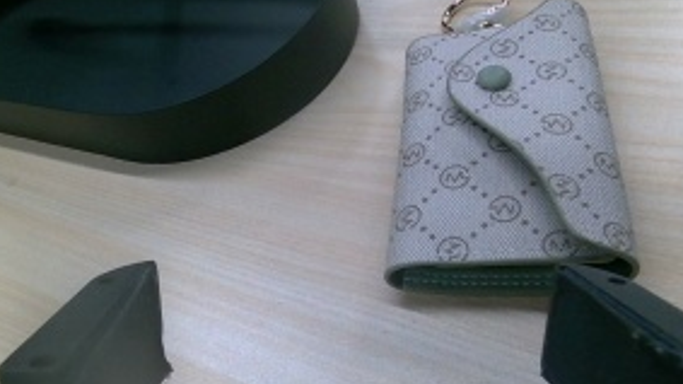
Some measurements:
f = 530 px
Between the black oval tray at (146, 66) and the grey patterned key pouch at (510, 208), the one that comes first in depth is the grey patterned key pouch.
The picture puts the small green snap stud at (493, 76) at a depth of 16.3 cm.
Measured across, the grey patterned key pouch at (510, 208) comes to 6.0 cm.
